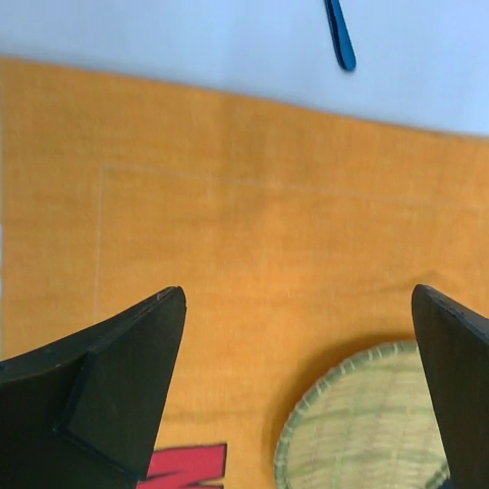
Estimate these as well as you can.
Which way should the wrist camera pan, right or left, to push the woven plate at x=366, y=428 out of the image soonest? Left.
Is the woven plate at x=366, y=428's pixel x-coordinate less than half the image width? No.
